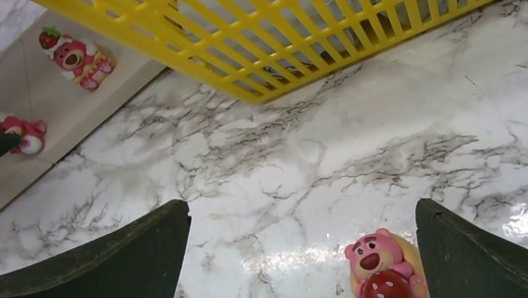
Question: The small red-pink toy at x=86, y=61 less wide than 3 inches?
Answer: yes

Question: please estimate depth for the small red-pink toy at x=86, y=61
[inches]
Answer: 17.6 inches

